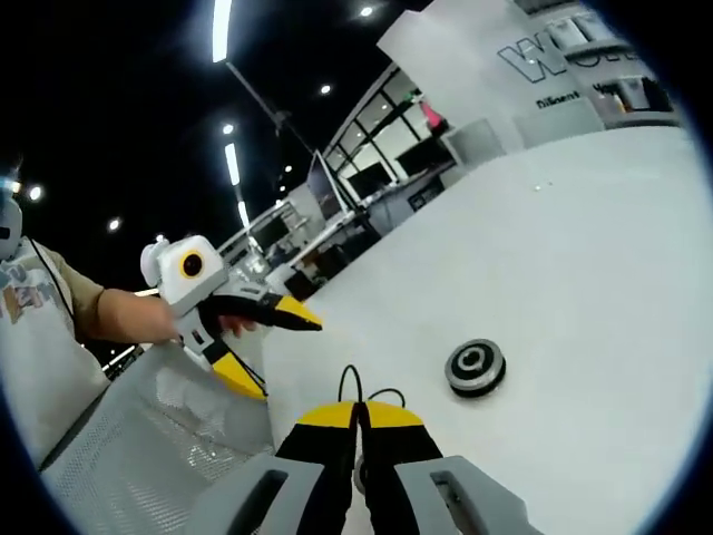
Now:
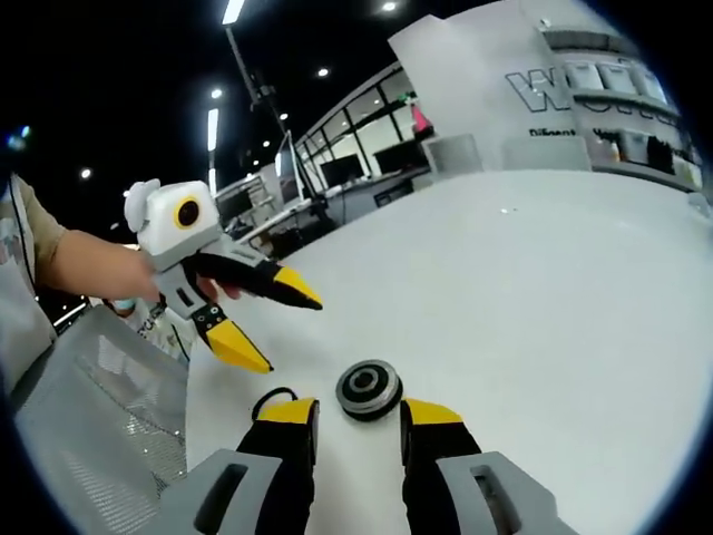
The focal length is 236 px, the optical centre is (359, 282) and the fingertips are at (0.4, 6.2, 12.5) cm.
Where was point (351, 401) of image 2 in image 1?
[459, 383]
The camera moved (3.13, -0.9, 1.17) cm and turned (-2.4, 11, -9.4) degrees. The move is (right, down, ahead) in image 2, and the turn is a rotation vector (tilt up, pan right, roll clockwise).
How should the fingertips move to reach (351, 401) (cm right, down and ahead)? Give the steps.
Same point in image 1: (459, 383)
Lens distortion: too large to triangulate
Depth ≈ 13.2 cm
Right of the camera ≈ -0.5 cm
Down from the camera ≈ 7.3 cm
From the fingertips = (right, down, depth) - fingertips = (-0.5, 7.3, 13.2) - (0.4, 6.2, 12.5) = (-0.9, 1.1, 0.7) cm
Is that point where the fingertips would close? maybe
